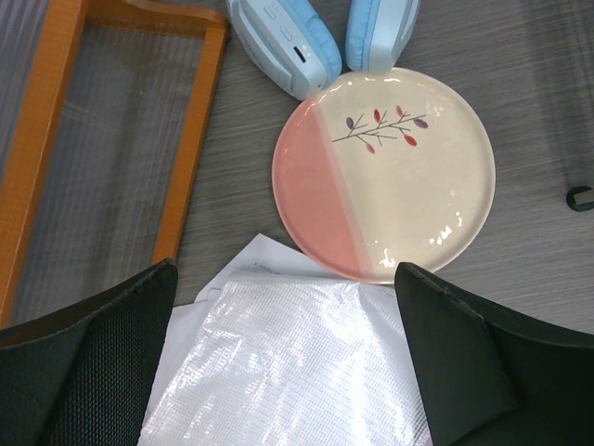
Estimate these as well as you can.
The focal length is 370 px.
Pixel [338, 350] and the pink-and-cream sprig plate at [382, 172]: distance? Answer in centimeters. 17.7 cm
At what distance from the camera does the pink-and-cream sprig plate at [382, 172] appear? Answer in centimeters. 35.7 cm
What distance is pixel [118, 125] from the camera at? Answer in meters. 0.405 m
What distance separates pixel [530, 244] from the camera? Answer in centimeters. 33.8 cm
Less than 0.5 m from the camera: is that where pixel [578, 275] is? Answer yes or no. yes
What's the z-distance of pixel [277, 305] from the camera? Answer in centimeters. 35.0 cm
